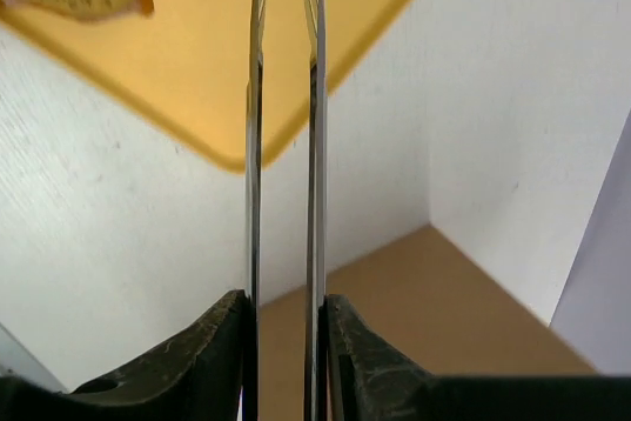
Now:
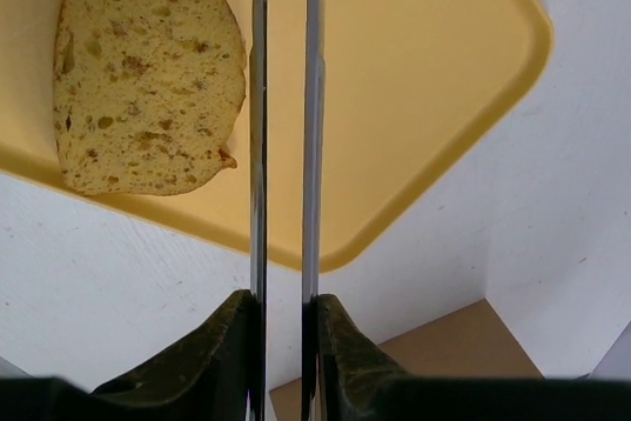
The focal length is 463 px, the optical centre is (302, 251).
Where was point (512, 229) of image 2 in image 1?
[447, 133]
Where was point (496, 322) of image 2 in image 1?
[444, 240]
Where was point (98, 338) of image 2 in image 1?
[26, 218]
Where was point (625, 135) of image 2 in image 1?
[534, 32]
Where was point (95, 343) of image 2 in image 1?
[23, 227]
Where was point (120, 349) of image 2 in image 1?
[52, 241]
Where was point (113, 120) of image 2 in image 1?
out of view
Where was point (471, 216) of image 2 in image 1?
[407, 108]
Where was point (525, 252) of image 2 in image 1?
[462, 165]
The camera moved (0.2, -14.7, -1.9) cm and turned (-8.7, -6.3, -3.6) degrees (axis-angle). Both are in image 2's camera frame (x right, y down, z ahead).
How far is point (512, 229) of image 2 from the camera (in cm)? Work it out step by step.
Same point in image 1: (447, 133)
Lens distortion: small
With the camera's turn undone = (447, 133) rotated by (8.7, 6.3, 3.6) degrees = (525, 59)
Shift in y = 59 − 229 = -170 px
Pixels from centre = 59 − 251 = -192 px
Depth = (focal length × move down − pixels from centre × move ahead) ÷ shift = (463 × (-14.7) − (-192) × (-1.9)) ÷ (-170) = (-6806.1 − 364.8) ÷ (-170) = -7170.9 ÷ (-170) = 42.2 cm
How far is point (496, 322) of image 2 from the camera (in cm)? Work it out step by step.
Same point in image 1: (444, 240)
Lens distortion: small
With the camera's turn undone = (444, 240) rotated by (8.7, 6.3, 3.6) degrees = (507, 178)
Shift in y = 178 − 322 = -144 px
Pixels from centre = 178 − 251 = -73 px
Depth = (focal length × move down − pixels from centre × move ahead) ÷ shift = (463 × (-14.7) − (-73) × (-1.9)) ÷ (-144) = (-6806.1 − 138.7) ÷ (-144) = -6944.8 ÷ (-144) = 48.2 cm
